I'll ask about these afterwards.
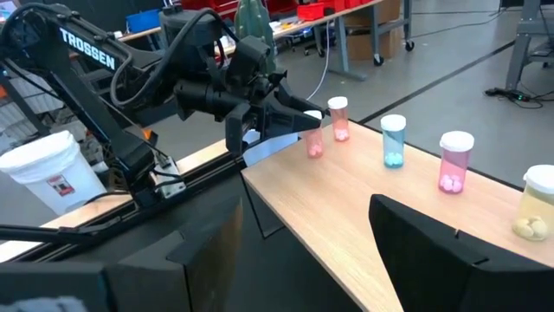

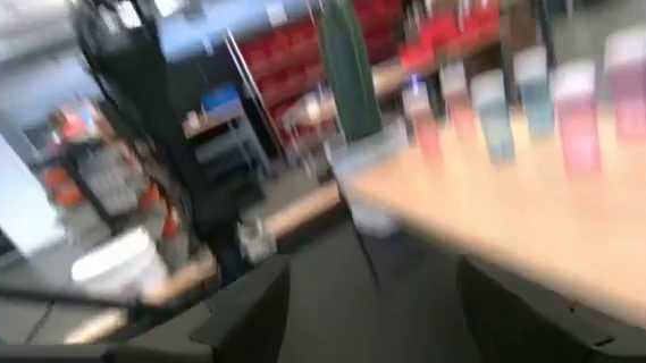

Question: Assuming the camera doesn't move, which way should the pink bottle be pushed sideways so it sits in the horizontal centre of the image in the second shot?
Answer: Left.

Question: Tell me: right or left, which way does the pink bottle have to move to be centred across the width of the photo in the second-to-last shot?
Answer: Left.

